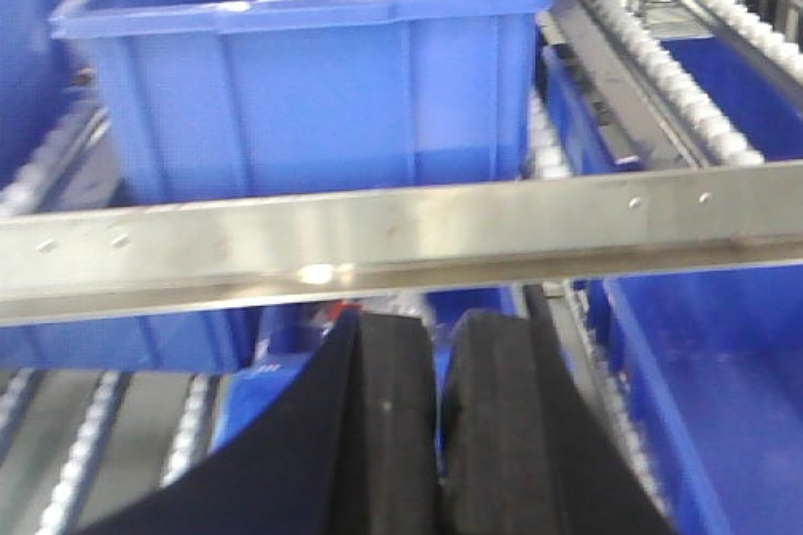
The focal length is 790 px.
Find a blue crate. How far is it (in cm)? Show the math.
Position in the image: (289, 40)
Opposite edges: (90, 53), (532, 26)
Size in pixels = sqrt((532 - 90)^2 + (53 - 26)^2) = 443 px
Real size ≈ 33.1 cm
Depth = focal length * real size / size in pixels = 790 * 33.1 / 443 = 59.0 cm
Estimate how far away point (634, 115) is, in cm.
77.6
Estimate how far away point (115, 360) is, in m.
1.173
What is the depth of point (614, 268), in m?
0.664
